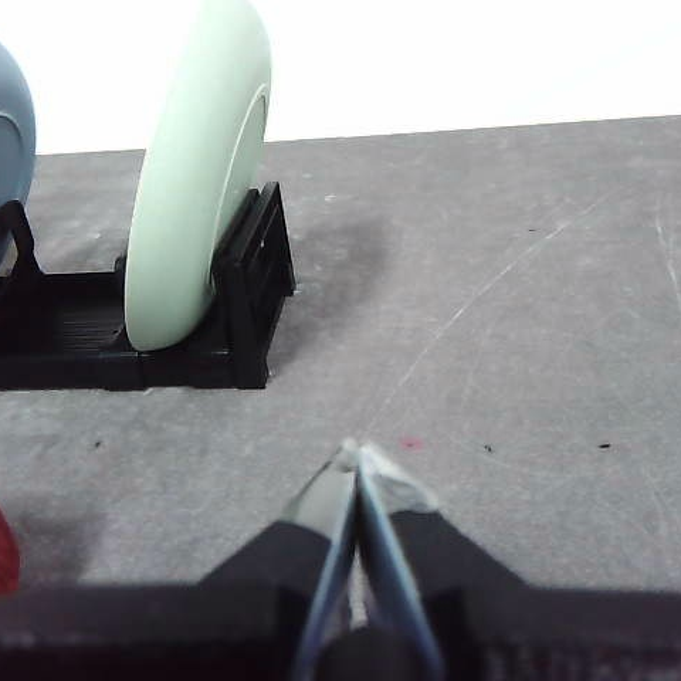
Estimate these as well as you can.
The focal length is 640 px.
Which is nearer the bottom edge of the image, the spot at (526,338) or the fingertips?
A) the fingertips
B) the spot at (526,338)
A)
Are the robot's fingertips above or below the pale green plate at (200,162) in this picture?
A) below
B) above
A)
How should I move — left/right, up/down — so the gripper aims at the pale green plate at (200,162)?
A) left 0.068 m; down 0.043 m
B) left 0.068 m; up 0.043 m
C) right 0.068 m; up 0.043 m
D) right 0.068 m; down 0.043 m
B)
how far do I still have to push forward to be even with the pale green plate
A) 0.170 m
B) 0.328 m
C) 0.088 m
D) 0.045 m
A)
